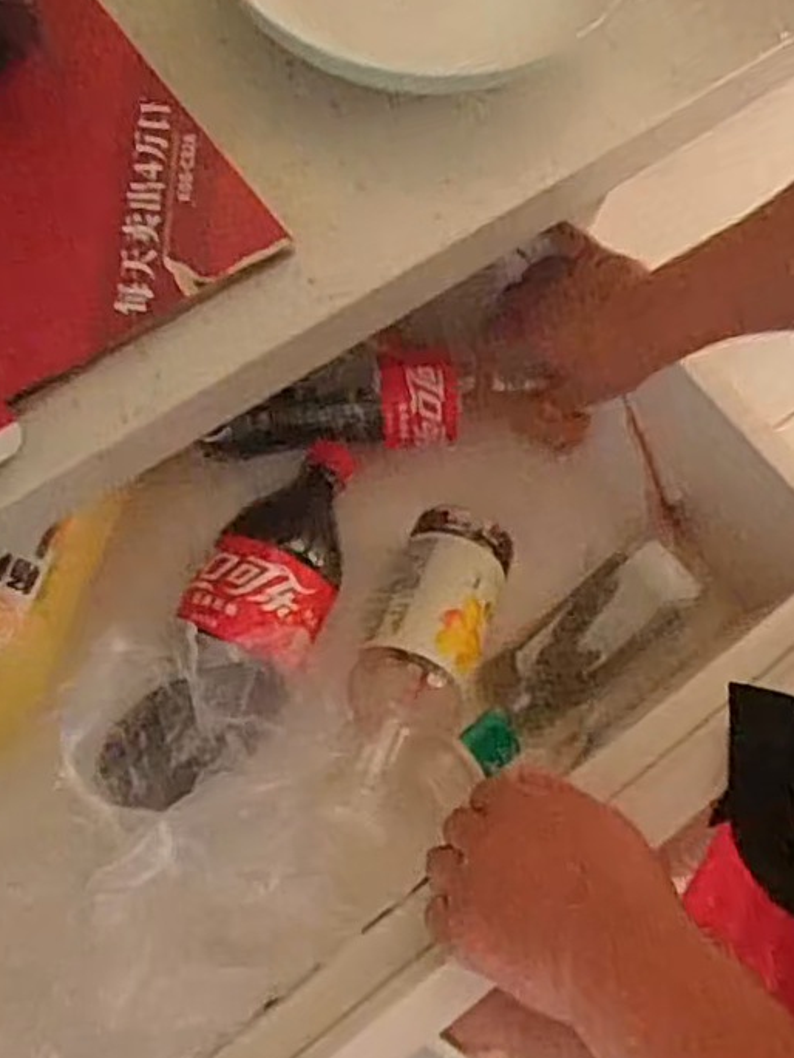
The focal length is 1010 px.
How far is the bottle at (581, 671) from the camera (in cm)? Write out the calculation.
Edge pixels: (473, 765), (692, 570)
Actual span ≈ 17.0 cm
Span in the image = sqrt((692 - 473)^2 + (765 - 570)^2) = 293 px
Depth = focal length * actual span / span in the image = 1010 * 17.0 / 293 = 58.6 cm
